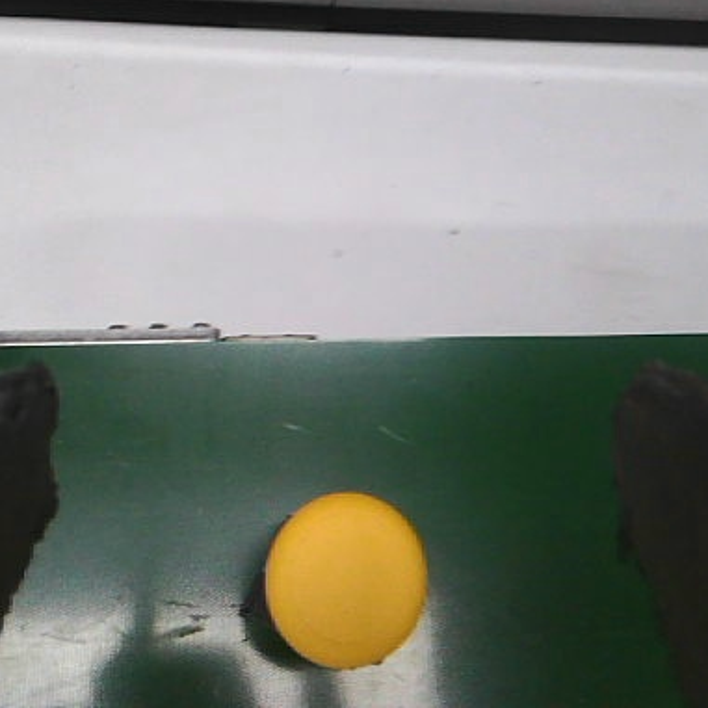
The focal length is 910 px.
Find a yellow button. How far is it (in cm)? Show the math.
Position in the image: (348, 569)
Opposite edges: (266, 580), (426, 580)
Size in pixels = 426 − 266 = 160 px
Actual size ≈ 4.1 cm
Depth = focal length × actual size ÷ size in pixels = 910 × 4.1 ÷ 160 = 23.3 cm
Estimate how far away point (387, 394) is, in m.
0.304
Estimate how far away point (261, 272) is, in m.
0.386
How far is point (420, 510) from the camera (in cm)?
29.0
